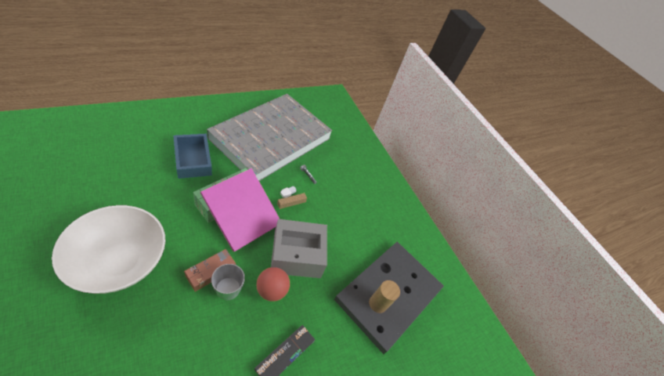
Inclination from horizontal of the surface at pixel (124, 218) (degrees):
57
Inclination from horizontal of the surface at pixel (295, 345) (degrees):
0
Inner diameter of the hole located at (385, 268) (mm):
22
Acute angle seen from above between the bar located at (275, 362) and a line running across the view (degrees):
45
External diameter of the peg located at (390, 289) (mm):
34
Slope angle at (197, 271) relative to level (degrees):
0
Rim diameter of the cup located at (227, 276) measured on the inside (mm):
50
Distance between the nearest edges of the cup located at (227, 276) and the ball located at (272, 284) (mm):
23
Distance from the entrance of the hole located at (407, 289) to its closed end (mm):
16
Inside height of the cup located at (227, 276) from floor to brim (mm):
42
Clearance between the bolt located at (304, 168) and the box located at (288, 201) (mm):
43
